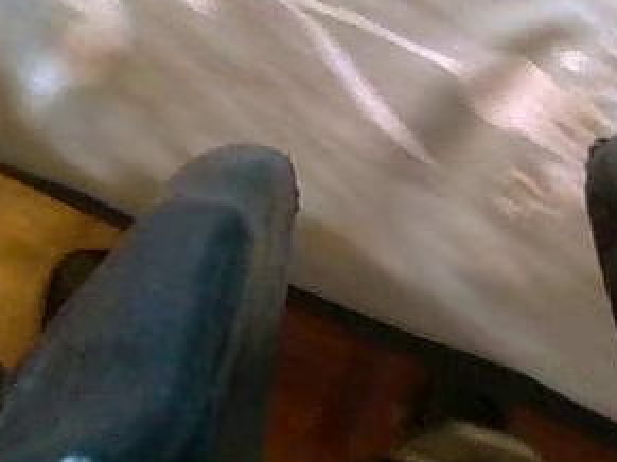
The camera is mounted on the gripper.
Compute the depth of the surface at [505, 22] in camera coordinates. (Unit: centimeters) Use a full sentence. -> Relative to the camera, the surface at [505, 22] sits at a depth of 24 centimeters.
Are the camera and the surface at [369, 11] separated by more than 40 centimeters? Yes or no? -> no
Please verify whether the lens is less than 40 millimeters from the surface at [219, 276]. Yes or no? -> no
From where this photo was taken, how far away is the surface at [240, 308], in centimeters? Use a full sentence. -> The surface at [240, 308] lies at roughly 7 centimeters from the camera.
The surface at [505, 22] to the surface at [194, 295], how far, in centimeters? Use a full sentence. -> The straight-line distance between the surface at [505, 22] and the surface at [194, 295] is 20 centimeters.
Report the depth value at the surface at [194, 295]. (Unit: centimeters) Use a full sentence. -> The surface at [194, 295] is at a depth of 7 centimeters.
